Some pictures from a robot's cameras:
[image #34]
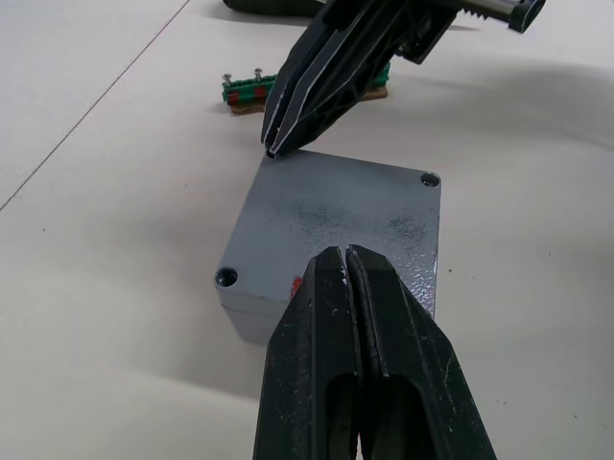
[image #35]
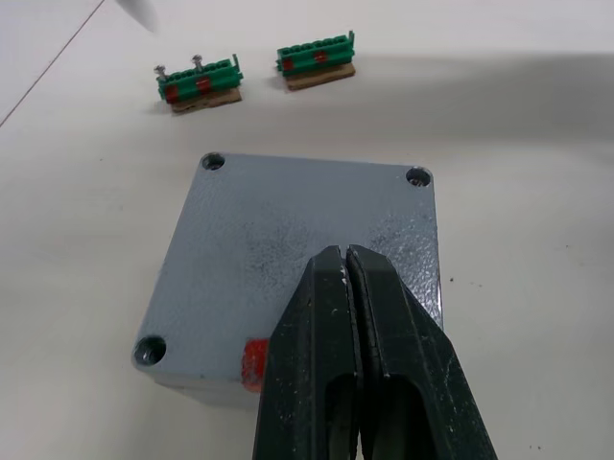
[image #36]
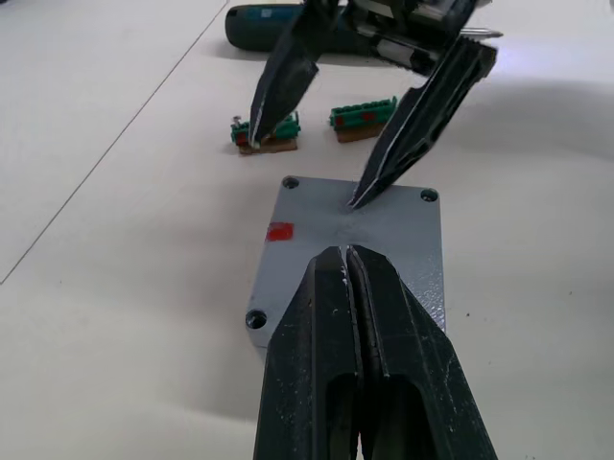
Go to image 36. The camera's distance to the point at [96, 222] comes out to 219 mm.
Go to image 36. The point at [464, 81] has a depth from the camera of 139 mm.
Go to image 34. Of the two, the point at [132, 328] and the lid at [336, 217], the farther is the point at [132, 328].
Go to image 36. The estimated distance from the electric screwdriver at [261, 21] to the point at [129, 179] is 167 mm.
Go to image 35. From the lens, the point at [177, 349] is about 86 mm away.
